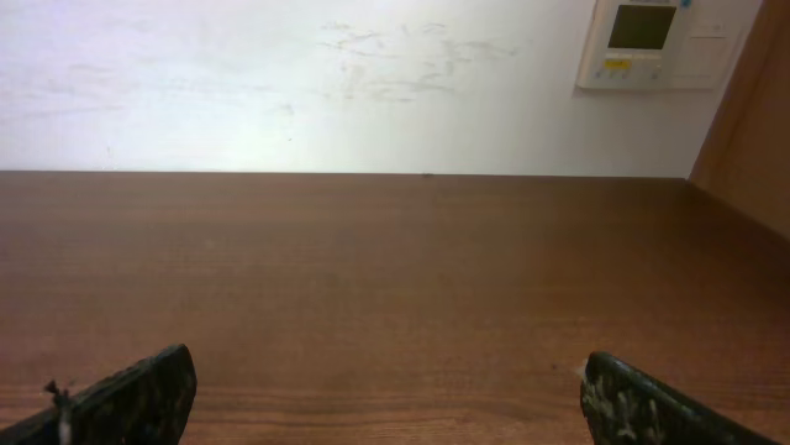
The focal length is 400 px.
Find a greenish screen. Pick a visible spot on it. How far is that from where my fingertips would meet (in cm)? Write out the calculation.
Where the fingertips would meet: at (390, 368), depth ~ 9.5 cm
Greenish screen: at (648, 45), depth ~ 54.7 cm
Forward = object depth - fingertip depth = 54.7 - 9.5 = 45.2 cm
Right of the fingertips ~ 35.5 cm
Down from the fingertips ~ -27.8 cm
Total distance = sqrt(forward**2 + right**2 + down**2) = sqrt(45.2**2 + 35.5**2 + (-27.8)**2) = 63.8 cm
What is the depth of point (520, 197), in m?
0.576
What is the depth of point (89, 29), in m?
0.503
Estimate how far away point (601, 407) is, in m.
0.086
